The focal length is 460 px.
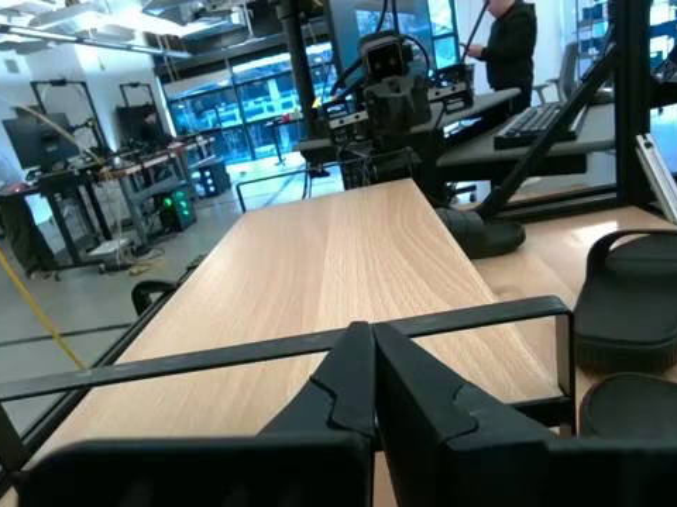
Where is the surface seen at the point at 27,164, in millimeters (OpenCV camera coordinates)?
(-2532, -729, 3625)

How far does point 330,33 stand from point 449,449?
1145mm

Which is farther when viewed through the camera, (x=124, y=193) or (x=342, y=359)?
(x=124, y=193)

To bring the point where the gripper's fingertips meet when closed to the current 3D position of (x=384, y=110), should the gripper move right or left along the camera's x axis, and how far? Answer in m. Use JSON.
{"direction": "right", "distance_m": 0.047}

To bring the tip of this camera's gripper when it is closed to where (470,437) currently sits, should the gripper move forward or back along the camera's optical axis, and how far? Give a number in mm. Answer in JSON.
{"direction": "back", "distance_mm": 52}

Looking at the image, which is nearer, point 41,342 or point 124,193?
point 41,342

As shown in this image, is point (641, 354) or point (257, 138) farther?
point (257, 138)

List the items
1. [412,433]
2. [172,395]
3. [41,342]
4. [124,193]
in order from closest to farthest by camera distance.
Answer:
[412,433] → [172,395] → [41,342] → [124,193]

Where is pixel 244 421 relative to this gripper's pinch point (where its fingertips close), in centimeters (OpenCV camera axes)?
(-4.6, 4.9, 7.5)

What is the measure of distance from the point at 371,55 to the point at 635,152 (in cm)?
43.1

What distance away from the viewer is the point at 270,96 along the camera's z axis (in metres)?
4.634

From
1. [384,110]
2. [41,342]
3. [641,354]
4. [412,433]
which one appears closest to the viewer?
[412,433]

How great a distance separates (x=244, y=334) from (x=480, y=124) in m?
1.096

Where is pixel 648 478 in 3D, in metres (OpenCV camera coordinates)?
(0.025, 0.018, 0.036)

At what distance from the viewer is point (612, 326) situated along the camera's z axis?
0.401 m

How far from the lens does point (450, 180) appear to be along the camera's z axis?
1.037 metres

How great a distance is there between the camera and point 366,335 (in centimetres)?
9.6

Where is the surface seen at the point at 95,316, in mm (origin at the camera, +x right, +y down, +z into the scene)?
(-1577, 407, 2897)

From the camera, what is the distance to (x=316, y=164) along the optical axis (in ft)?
4.142

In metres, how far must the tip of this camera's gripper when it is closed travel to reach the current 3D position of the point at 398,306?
0.132

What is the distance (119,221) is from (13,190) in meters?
0.847

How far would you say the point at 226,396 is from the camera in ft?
0.671

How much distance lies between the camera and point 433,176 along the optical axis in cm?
104.7

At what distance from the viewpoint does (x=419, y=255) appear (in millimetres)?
301

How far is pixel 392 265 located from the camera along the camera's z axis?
295mm

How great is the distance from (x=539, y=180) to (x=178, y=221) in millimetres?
4045

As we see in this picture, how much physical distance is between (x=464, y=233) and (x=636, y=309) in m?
0.264
